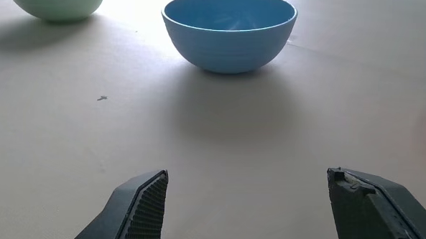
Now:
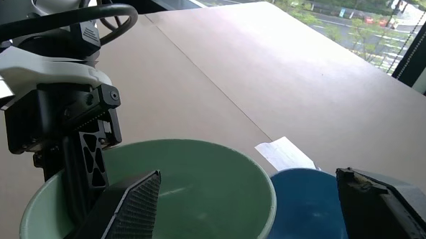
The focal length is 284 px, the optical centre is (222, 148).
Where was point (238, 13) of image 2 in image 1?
out of view
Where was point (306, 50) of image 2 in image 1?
out of view
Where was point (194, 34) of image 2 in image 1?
out of view
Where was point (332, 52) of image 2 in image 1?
out of view
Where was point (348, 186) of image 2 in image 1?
on the gripper
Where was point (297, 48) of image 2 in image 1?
out of view
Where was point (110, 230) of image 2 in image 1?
on the gripper
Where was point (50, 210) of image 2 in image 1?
out of view
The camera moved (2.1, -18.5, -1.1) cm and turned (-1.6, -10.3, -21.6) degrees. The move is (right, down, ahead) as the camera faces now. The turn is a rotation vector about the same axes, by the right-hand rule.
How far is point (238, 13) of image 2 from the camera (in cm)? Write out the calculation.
Match in image 1: out of view, so can't triangulate
Depth by eye ~ 78.3 cm
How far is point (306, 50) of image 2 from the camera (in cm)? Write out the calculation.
Match in image 1: out of view, so can't triangulate
Depth by eye ~ 67.4 cm
